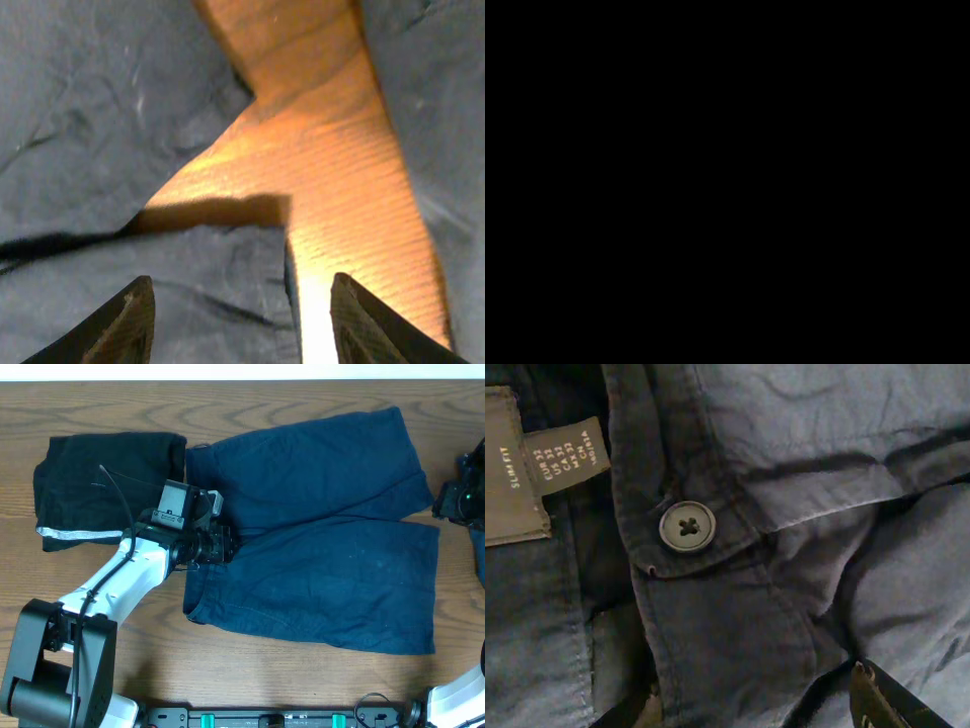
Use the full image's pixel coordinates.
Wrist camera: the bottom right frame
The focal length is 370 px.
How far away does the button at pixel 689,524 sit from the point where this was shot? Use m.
Approx. 0.111 metres.
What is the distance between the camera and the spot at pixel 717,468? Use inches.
Approx. 4.7 inches.
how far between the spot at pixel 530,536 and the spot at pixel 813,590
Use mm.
Approx. 89 millimetres.
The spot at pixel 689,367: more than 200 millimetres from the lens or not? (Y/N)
N.
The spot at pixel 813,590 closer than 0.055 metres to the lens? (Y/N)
N.
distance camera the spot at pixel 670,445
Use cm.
Approx. 11.5 centimetres.
